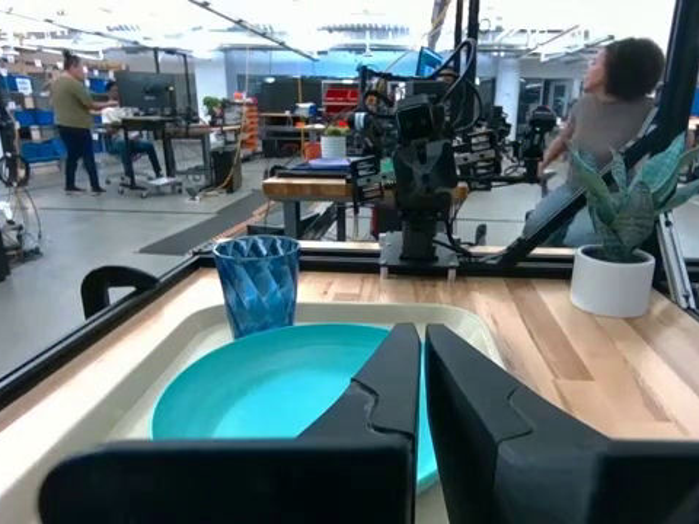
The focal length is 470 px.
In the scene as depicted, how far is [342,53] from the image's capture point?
4.918m

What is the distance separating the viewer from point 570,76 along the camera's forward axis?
4269 millimetres

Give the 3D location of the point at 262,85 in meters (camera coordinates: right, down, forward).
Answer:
(-0.909, -1.884, 5.123)

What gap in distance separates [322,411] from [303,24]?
516.3cm

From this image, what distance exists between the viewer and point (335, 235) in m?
2.641

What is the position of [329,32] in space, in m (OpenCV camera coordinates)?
(-0.191, -2.351, 4.871)

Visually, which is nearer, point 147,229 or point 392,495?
point 392,495

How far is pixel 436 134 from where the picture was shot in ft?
1.876

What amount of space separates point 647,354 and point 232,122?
17.294 ft

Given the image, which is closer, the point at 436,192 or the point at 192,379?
the point at 192,379

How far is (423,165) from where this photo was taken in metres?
0.585

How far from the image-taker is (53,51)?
500.6 cm

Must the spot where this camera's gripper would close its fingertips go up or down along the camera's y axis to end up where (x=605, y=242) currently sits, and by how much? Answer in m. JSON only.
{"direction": "up", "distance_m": 0.047}

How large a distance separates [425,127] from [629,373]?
0.358 meters

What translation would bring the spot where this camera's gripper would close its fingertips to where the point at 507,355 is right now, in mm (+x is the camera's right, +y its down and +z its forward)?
(152, 82, 390)

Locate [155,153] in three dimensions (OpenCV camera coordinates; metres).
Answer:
(-2.147, -1.206, 5.440)

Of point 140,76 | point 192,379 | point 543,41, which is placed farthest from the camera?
point 140,76

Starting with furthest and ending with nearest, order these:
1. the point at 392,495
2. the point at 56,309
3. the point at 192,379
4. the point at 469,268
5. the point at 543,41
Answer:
the point at 543,41 → the point at 56,309 → the point at 469,268 → the point at 192,379 → the point at 392,495

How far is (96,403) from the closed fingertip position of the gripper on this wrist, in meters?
0.401

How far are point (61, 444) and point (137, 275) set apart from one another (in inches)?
12.14

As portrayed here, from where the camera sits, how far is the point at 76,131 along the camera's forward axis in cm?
492.1

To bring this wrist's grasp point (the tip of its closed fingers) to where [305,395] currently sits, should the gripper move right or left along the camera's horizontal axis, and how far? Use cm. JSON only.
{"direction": "left", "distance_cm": 5.9}

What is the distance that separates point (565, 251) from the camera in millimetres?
789

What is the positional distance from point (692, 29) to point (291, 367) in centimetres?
68.7

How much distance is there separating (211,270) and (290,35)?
4.776 meters

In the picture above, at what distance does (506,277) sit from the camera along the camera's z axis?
73.8 centimetres

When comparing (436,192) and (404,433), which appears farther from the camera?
(436,192)
